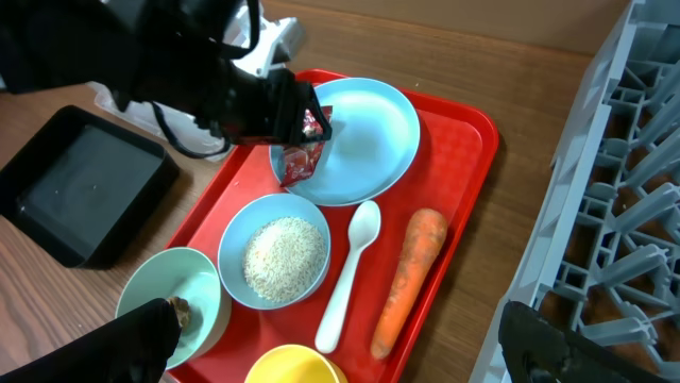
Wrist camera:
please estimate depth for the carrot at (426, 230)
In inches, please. Approximately 12.8 inches.
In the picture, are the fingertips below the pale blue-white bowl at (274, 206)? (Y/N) Y.
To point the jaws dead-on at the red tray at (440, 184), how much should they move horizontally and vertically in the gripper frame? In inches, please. In the tool frame, pointing the fingers straight at the red tray at (440, 184) calls for a shift of 4.4 inches right and 3.2 inches down.
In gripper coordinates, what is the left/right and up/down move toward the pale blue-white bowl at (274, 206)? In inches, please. To line the gripper up with the pale blue-white bowl at (274, 206) in its own frame, it should move 2.7 inches left and 4.0 inches down.
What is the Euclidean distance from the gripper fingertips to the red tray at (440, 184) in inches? Roughly 12.2 inches.
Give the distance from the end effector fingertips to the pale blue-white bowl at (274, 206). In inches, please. The pale blue-white bowl at (274, 206) is 11.5 inches away.
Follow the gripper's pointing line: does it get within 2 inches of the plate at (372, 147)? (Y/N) N
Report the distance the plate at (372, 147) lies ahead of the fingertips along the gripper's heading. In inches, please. That'd be 13.0 inches.
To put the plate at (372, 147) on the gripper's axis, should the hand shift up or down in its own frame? In the end effector's frame, pointing straight at the plate at (372, 147) requires the gripper to move down.
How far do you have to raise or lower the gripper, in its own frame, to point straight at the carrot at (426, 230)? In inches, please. The TCP, moving up or down in the gripper frame to center on the carrot at (426, 230), needs to go 3.9 inches down.
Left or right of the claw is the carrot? Hmm, right.
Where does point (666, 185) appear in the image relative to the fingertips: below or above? Point (666, 185) appears above the fingertips in the image.
